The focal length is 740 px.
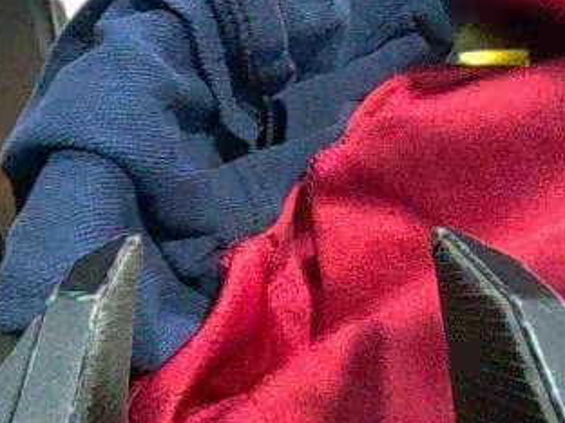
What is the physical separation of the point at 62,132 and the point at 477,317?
109 millimetres

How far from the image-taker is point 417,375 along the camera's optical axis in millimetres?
127

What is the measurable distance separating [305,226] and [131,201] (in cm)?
6.3

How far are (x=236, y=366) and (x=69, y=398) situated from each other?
0.381 feet

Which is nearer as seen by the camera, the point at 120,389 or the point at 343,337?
the point at 120,389

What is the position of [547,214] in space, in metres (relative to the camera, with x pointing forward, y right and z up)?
(0.172, 0.058, 0.000)

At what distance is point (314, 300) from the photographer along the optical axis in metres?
0.210

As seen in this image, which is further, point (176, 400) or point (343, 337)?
point (176, 400)

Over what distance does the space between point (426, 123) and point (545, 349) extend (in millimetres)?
135

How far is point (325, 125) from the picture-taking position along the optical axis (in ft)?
0.771

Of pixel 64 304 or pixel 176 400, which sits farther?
pixel 176 400

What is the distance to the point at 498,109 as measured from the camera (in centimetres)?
20.4

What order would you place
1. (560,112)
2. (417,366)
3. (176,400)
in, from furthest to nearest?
(560,112)
(176,400)
(417,366)

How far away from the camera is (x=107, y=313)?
8.8 cm

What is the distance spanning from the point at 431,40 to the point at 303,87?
62 millimetres

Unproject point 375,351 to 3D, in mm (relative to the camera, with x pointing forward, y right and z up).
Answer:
(128, 15, -23)

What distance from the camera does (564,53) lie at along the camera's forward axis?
20.0 cm

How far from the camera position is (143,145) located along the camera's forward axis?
0.176 metres

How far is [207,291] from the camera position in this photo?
20.7cm

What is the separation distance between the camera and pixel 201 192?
0.199 metres

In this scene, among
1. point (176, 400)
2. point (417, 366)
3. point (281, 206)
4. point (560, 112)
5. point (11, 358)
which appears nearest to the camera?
point (11, 358)

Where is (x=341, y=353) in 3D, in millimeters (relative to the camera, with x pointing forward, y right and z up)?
(134, 10, -25)

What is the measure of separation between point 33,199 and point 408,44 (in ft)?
0.495
